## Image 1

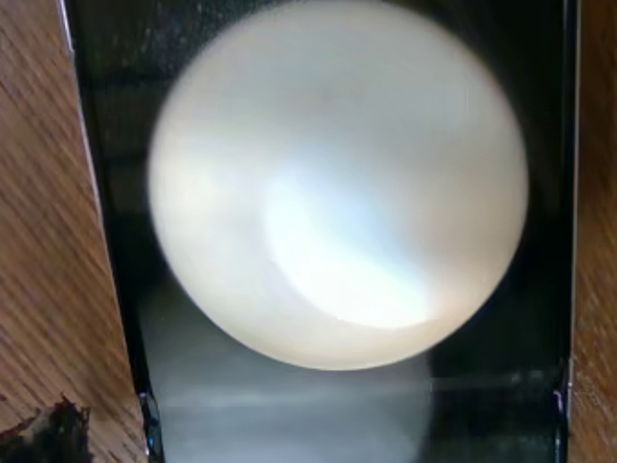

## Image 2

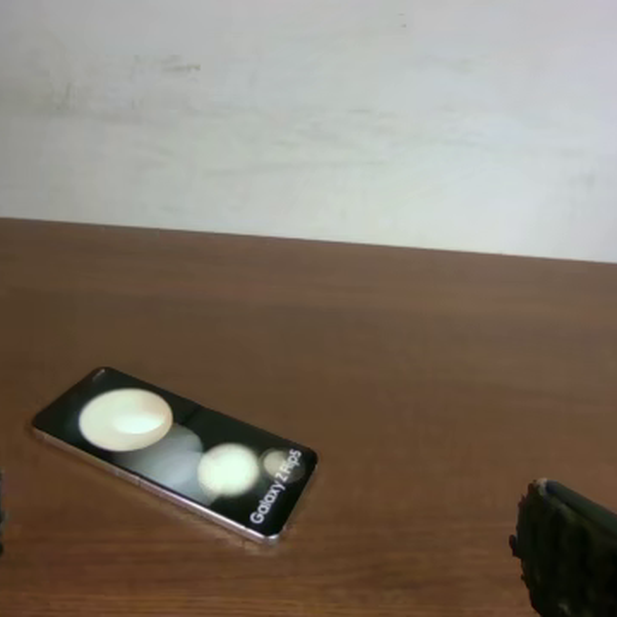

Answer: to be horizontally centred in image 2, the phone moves right.
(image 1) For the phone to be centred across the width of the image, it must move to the left.
